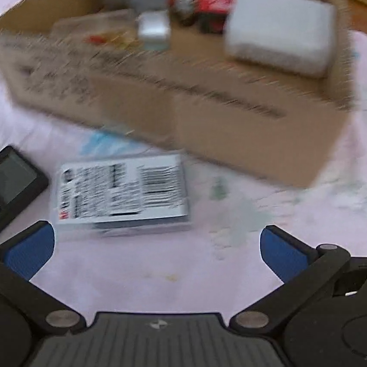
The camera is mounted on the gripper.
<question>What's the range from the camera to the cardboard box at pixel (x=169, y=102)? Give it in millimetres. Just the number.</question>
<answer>182</answer>
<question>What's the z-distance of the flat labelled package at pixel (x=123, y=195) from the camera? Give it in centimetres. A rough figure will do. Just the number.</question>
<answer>19</answer>
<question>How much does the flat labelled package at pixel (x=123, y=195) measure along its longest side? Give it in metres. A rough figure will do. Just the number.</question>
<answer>0.08</answer>
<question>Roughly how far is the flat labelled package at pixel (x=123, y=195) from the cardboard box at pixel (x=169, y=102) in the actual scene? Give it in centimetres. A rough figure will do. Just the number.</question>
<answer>6</answer>
